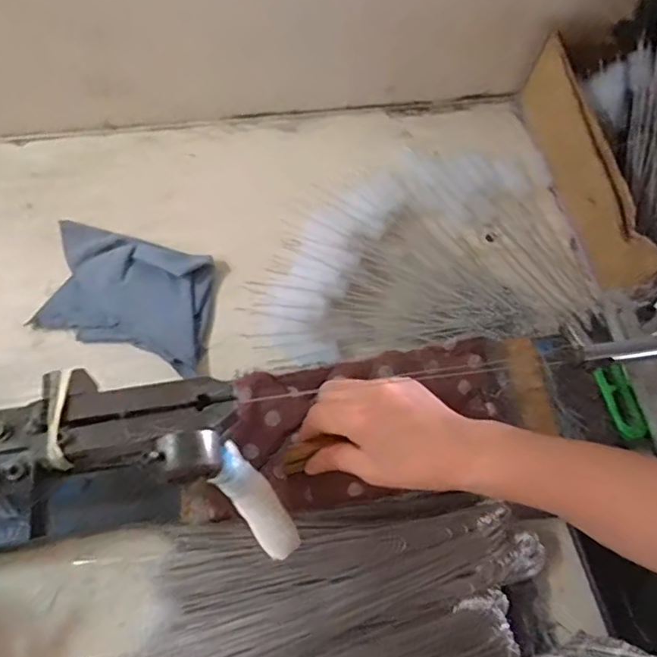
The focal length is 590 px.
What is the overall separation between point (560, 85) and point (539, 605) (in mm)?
486

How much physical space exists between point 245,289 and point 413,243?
17.2 centimetres

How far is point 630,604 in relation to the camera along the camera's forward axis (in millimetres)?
457

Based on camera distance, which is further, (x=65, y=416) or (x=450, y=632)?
(x=450, y=632)

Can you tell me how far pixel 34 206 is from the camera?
1.918 feet

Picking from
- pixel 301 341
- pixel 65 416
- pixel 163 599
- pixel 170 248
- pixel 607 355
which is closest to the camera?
pixel 65 416

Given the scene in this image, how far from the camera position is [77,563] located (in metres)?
0.445

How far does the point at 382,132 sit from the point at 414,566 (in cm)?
45.1

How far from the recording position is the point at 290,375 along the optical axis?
46.7cm

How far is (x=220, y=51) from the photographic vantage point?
2.012 ft

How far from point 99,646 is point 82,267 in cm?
31.7

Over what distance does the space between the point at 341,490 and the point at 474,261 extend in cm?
27.7

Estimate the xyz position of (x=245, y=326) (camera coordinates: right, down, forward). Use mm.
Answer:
(-75, -1, 535)

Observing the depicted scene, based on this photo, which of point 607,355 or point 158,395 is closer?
point 158,395

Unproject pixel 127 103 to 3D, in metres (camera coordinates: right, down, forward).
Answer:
(-0.209, -0.233, 0.612)

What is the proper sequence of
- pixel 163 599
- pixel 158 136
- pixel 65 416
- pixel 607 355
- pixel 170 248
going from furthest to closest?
pixel 158 136 > pixel 170 248 > pixel 163 599 > pixel 607 355 > pixel 65 416

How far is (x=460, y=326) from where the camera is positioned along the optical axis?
549 millimetres

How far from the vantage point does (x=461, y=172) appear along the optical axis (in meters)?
0.609

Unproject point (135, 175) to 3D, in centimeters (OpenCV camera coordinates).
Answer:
(-20.0, -15.8, 60.8)

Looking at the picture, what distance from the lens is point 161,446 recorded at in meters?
0.332

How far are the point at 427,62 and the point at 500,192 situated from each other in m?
0.163

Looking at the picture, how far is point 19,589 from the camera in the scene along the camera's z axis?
440mm
